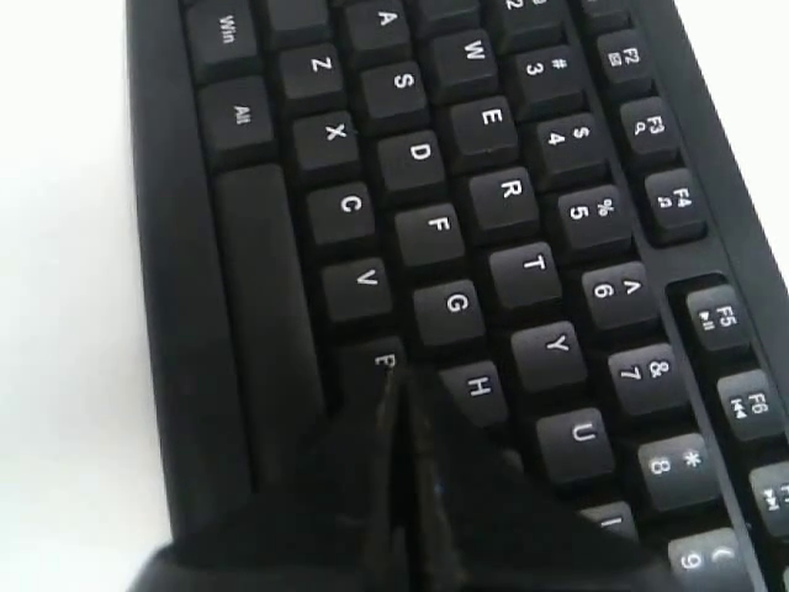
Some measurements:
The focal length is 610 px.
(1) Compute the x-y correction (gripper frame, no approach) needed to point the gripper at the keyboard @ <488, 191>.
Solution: right by 2.1 cm and up by 4.2 cm
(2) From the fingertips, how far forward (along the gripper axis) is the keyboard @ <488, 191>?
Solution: about 3.6 cm
